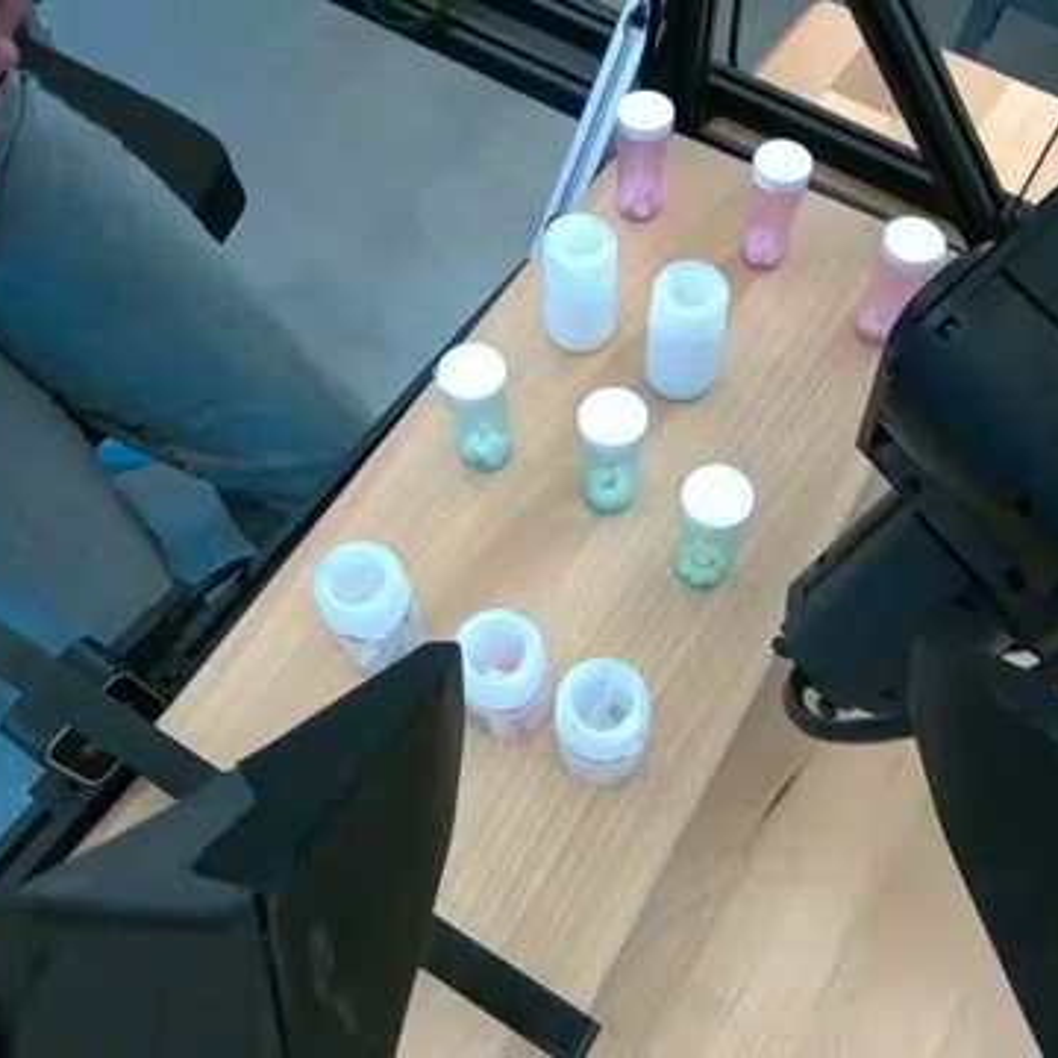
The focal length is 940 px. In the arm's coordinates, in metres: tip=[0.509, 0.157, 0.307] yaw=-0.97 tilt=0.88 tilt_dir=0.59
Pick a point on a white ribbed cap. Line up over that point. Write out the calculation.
White ribbed cap: pixel (362, 586)
Going straight down, the gripper lands at: (645, 958)
Error right in the image ≈ -0.106 m
Error up in the image ≈ 0.115 m
Image right, in the arm's axes = (cos(yaw), sin(yaw)) = (cos(-0.97), sin(-0.97)) = (0.565, -0.825)
Image up, in the arm's axes = (-sin(yaw), cos(yaw)) = (0.825, 0.565)
Move = error right × image right + error up × image up = -0.106 × (0.565, -0.825) + 0.115 × (0.825, 0.565) = (0.035, 0.152) m
Goal = tip + move = (0.509, 0.157) + (0.035, 0.152) = (0.544, 0.309) m
Length of the move = √(0.035² + 0.152²) = 0.156 m
Lined up before moving (within 0.02 m)? 0.156 ≥ 0.02, so no
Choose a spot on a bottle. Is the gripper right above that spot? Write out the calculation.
Bottle: pixel (903, 233)
Going straight down, the gripper lands at: (645, 958)
Error right in the image ≈ 0.113 m
Error up in the image ≈ 0.281 m
Image right, in the arm's axes = (cos(yaw), sin(yaw)) = (cos(-0.97), sin(-0.97)) = (0.565, -0.825)
Image up, in the arm's axes = (-sin(yaw), cos(yaw)) = (0.825, 0.565)
Move = error right × image right + error up × image up = 0.113 × (0.565, -0.825) + 0.281 × (0.825, 0.565) = (0.296, 0.066) m
Goal = tip + move = (0.509, 0.157) + (0.296, 0.066) = (0.805, 0.223) m
Length of the move = √(0.296² + 0.066²) = 0.303 m
Lined up (within 0.02 m)? 0.303 ≥ 0.02, so no
